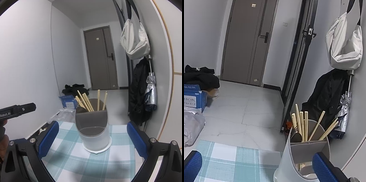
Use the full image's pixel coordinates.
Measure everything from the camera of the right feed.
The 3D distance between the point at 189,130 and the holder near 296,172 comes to 85.7 cm.
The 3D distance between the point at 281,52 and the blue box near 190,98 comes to 183.0 cm.
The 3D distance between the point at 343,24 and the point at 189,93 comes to 135.7 cm.
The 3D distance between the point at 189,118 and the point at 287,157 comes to 96.2 cm.
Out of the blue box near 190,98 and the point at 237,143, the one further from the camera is the blue box near 190,98.
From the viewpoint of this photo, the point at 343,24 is 51.8 cm away.
